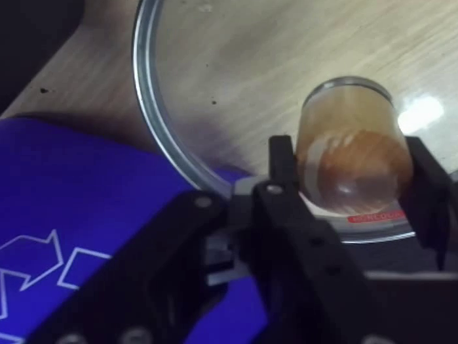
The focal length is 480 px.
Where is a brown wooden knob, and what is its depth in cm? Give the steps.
Location: (353, 134)
Endpoints: (296, 153), (405, 138)
Span in the image = √((405 - 296)² + (153 - 138)²) = 110 px
Actual span ≈ 3.5 cm
Depth = focal length × actual span / span in the image = 480 × 3.5 / 110 = 15.3 cm
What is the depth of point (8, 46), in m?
0.203
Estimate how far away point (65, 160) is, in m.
0.302
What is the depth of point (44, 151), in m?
0.305
